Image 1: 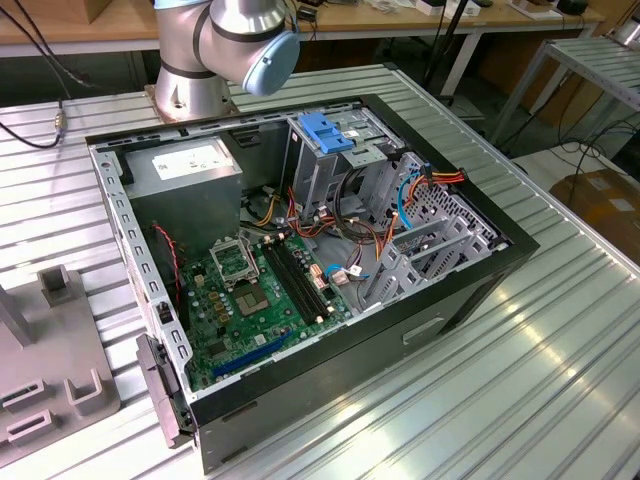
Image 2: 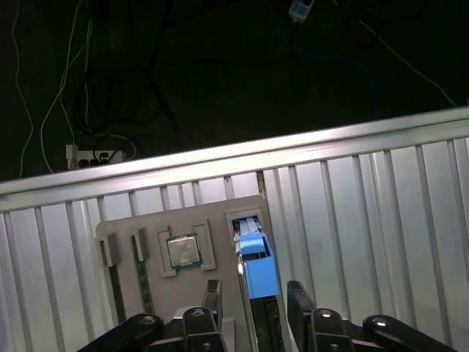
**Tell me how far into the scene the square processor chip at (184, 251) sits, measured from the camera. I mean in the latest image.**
33.8cm

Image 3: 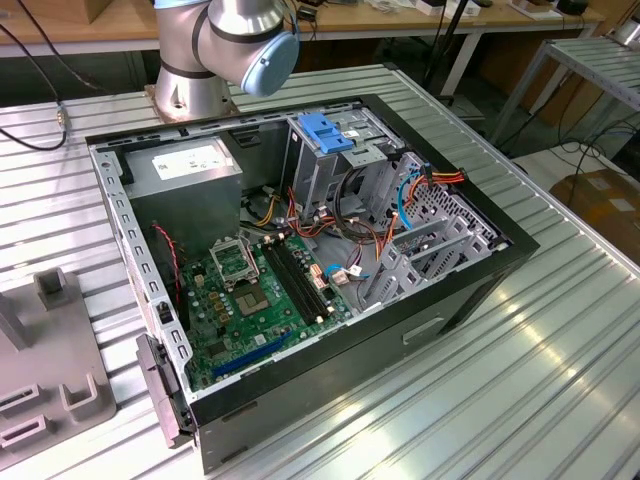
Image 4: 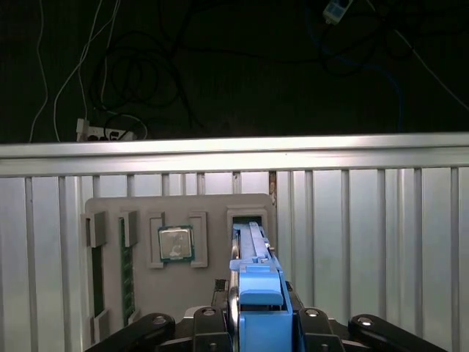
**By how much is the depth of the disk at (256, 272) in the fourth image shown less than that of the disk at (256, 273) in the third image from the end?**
6.8cm

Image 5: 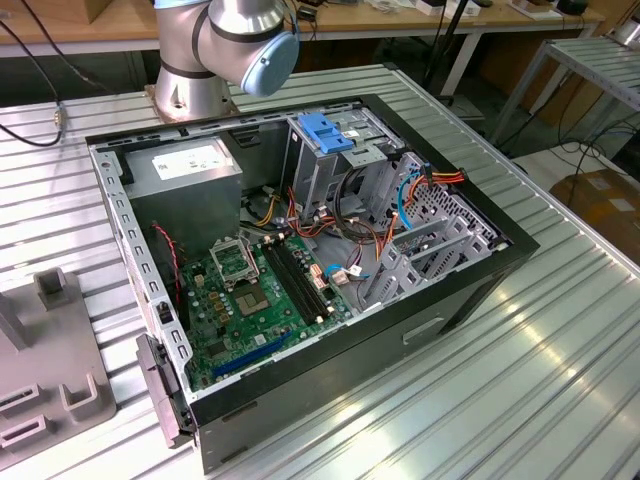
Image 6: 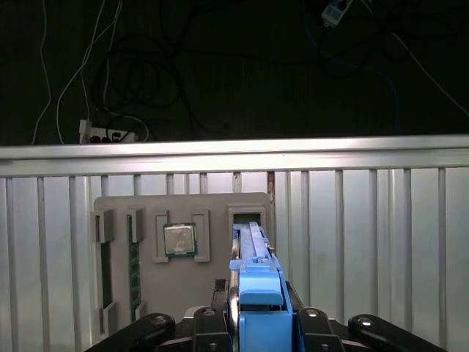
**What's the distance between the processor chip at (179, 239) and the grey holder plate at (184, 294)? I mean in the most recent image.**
6.7cm

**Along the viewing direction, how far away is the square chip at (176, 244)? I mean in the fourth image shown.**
30.5cm

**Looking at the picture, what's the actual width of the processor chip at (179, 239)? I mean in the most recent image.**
3.6cm

